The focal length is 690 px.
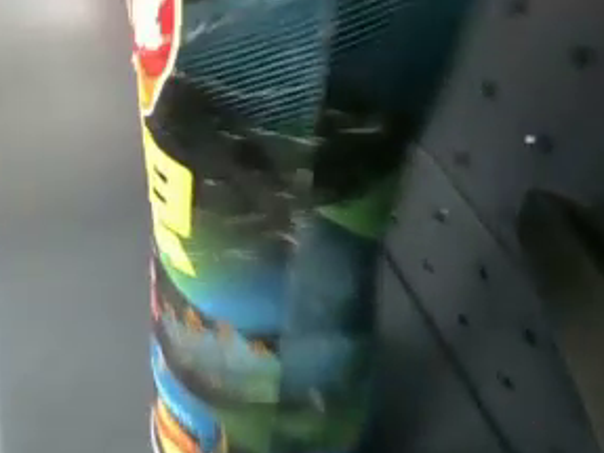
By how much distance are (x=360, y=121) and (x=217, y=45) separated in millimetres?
22

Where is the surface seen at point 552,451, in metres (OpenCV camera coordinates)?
(0.068, 0.062, 0.202)

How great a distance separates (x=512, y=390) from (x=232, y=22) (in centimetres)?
16.3

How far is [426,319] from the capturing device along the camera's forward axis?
0.835 feet

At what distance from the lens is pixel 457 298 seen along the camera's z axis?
22.7cm

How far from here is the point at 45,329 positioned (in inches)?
9.71

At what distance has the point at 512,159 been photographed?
0.628 feet

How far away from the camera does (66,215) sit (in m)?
0.287

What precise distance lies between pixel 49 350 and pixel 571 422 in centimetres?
16.8

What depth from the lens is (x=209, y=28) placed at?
0.084 metres

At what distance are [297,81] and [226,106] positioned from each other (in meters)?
0.011

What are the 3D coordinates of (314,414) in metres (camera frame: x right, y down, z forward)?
(0.002, 0.040, 0.149)

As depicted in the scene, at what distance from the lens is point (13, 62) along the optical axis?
0.360m

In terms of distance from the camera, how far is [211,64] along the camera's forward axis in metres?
0.088

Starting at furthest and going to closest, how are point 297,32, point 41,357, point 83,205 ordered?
1. point 83,205
2. point 41,357
3. point 297,32

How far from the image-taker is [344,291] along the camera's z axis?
122mm

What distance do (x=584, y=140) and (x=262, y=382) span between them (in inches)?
3.69

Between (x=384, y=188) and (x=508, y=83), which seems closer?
(x=384, y=188)

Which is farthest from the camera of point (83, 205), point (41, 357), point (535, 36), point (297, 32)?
point (83, 205)

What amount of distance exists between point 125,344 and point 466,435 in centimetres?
12.0

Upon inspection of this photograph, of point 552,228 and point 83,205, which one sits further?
point 83,205

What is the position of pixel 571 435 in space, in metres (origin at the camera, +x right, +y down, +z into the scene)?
(0.070, 0.055, 0.193)

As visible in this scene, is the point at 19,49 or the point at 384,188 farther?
the point at 19,49
